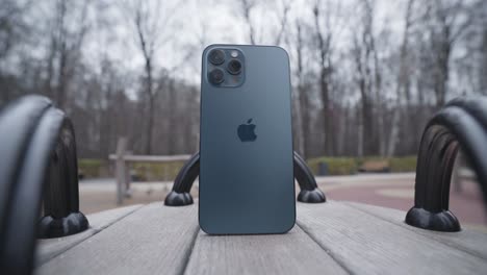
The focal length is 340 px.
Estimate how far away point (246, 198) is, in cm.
28.9
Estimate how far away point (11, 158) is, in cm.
21.7
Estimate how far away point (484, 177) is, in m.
0.223
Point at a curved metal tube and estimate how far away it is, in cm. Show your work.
Location: (194, 171)
Edge pixels: (173, 185), (314, 181)
Span in the image = √((314 − 173)² + (185 − 181)²) = 141 px
Physical span ≈ 17.2 cm
Distance from the camera = focal length × physical span ÷ span in the image = 340 × 17.2 ÷ 141 = 41.5 cm
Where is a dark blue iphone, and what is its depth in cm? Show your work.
Location: (247, 141)
Edge pixels: (245, 45), (247, 232)
Span in the image = √((247 − 245)² + (232 − 45)²) = 187 px
Physical span ≈ 16.3 cm
Distance from the camera = focal length × physical span ÷ span in the image = 340 × 16.3 ÷ 187 = 29.6 cm
